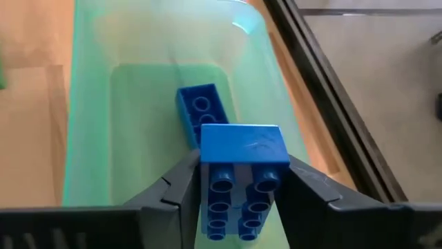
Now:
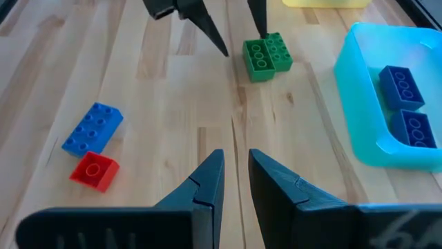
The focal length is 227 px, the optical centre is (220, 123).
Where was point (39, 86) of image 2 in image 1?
out of view
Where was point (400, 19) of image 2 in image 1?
out of view
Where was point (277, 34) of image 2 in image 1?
out of view
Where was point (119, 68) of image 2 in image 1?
out of view
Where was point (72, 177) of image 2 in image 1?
out of view
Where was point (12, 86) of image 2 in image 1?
out of view
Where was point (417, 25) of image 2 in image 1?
out of view
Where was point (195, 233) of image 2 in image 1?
on the gripper
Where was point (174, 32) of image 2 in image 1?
out of view
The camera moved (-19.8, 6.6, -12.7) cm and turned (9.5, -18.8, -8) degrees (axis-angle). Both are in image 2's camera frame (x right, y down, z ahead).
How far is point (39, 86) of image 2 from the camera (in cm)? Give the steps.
In image 1: out of view, so can't triangulate
Depth by eye ≈ 30.0 cm
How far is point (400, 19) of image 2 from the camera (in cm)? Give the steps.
In image 1: out of view, so can't triangulate
Depth by eye ≈ 42.2 cm
